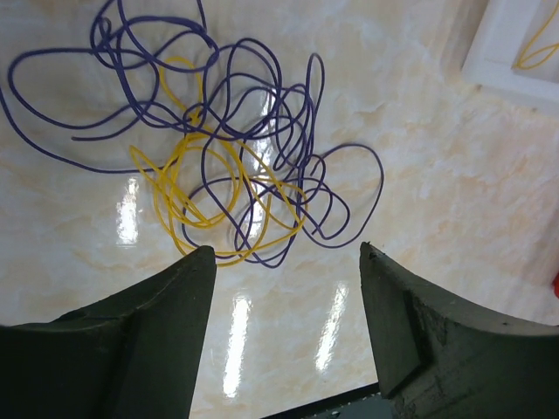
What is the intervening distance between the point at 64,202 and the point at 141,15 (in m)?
0.108

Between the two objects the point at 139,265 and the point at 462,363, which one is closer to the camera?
the point at 462,363

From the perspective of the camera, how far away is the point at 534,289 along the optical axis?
0.493 meters

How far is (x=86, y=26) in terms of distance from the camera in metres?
0.161

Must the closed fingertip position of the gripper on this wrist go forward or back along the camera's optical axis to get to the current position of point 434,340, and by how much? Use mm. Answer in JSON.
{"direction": "back", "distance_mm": 77}

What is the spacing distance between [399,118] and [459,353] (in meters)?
0.231

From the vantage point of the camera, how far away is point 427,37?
0.801 ft

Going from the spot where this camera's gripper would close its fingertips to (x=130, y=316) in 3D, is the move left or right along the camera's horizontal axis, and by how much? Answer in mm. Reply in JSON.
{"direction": "left", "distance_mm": 34}

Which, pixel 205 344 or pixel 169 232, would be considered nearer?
pixel 169 232

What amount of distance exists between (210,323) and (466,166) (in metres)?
0.269

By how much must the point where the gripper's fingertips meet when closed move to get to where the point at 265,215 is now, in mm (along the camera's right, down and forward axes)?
(-15, -15, 97)

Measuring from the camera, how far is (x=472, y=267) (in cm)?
39.6

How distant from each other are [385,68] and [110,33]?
17.4cm

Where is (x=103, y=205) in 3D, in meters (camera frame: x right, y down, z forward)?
(-0.105, -0.003, 0.197)

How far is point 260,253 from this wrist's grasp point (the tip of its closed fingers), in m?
0.112

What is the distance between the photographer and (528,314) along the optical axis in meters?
0.522

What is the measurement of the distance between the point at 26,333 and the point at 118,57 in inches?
6.55

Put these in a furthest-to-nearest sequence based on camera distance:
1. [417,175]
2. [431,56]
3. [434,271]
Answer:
1. [434,271]
2. [417,175]
3. [431,56]

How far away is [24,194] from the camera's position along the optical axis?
178 mm

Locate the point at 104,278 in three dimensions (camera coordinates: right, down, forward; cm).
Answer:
(-11.4, 4.4, 21.5)

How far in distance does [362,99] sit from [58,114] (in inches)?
7.36

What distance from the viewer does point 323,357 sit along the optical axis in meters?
0.344

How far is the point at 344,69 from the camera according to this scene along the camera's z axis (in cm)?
22.7

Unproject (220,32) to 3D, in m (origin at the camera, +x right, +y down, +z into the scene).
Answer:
(-0.035, -0.098, 0.187)

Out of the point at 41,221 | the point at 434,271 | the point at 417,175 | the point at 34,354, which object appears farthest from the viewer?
the point at 434,271

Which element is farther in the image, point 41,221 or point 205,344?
point 205,344

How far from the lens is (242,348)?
0.291 m
